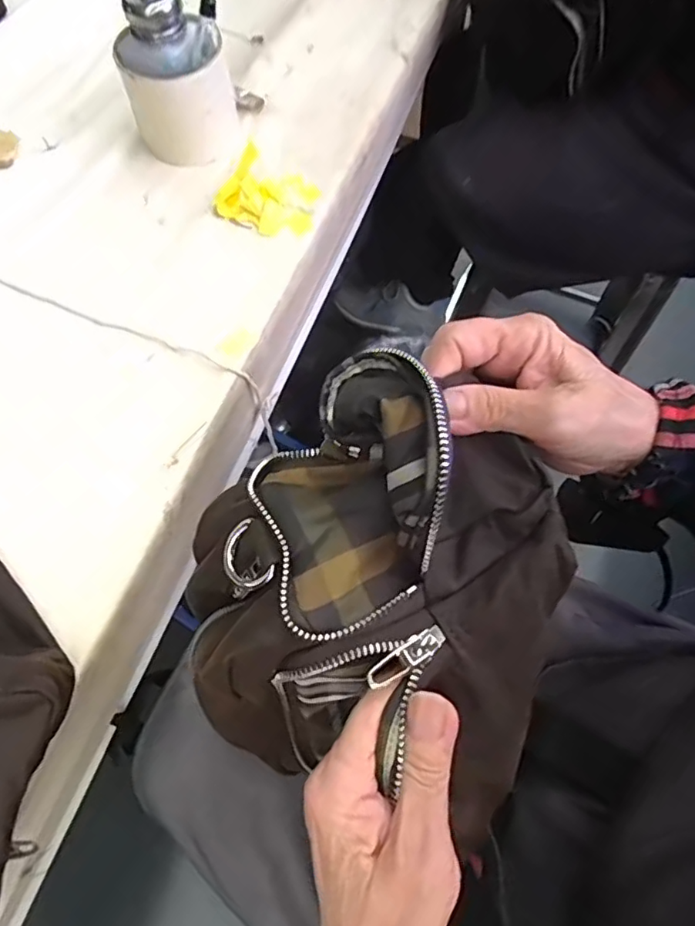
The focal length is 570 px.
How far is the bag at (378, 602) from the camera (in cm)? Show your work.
Edges: (416, 357), (228, 743)
True span ≈ 16.4 cm
Span in the image = √((416 − 228)² + (743 − 357)²) = 429 px
Distance = focal length × true span / span in the image = 570 × 16.4 / 429 = 21.8 cm
